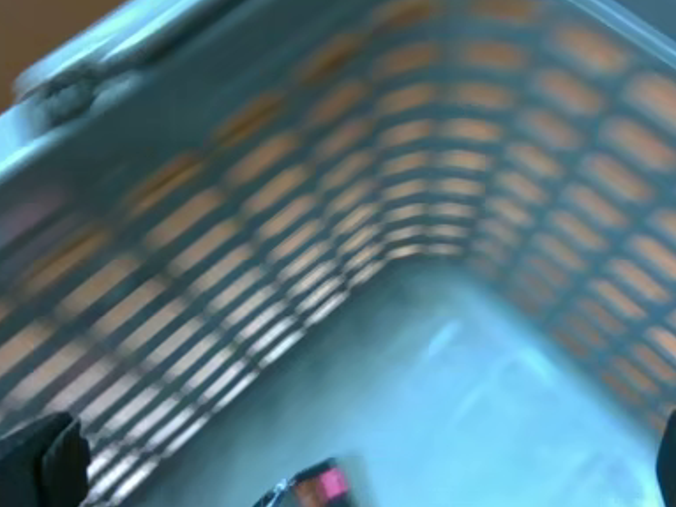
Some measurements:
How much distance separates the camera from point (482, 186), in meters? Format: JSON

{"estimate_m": 0.299}

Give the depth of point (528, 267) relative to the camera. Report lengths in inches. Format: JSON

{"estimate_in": 12.7}

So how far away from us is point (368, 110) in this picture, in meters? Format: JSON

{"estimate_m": 0.248}

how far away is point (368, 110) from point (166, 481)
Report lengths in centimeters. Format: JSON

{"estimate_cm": 24.9}

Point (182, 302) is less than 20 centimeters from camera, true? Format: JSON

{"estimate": false}

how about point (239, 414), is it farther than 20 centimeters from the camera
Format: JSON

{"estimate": true}

